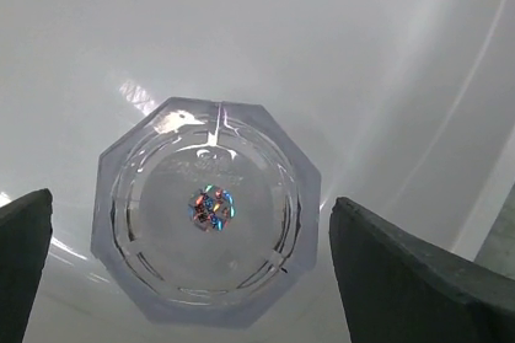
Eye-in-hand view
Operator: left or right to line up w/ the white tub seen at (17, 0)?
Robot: left
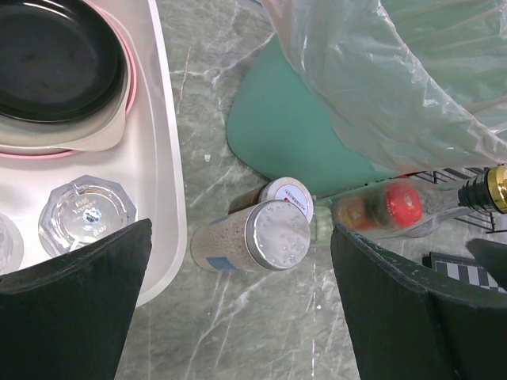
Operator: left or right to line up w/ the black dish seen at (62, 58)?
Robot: left
